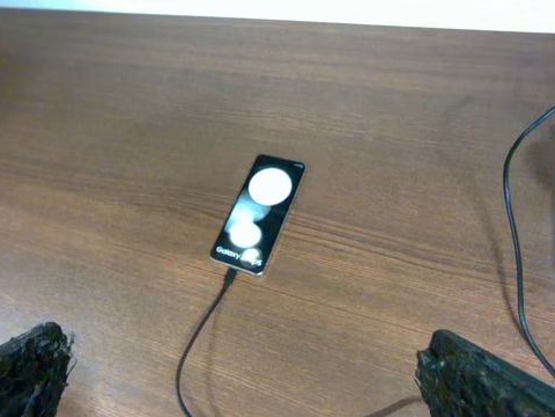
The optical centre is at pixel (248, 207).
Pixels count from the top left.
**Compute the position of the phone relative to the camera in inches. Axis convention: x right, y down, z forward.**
(-0.3, 2.0, 18.1)

